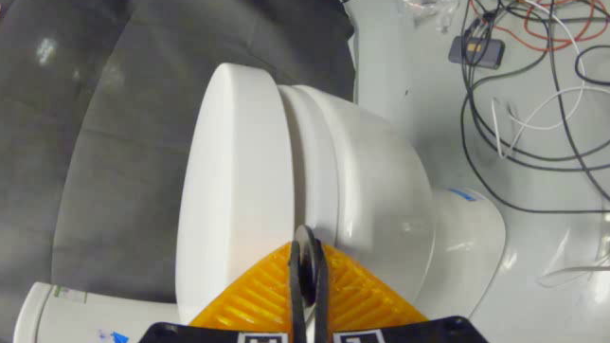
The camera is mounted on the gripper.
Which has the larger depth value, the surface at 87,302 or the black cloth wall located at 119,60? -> The black cloth wall located at 119,60
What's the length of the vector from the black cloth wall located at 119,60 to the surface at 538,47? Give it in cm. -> 77.4 cm
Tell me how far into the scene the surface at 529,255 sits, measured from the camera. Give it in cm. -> 27.4 cm
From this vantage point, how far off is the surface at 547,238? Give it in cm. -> 25.8 cm
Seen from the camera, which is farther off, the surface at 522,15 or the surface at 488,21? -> The surface at 488,21
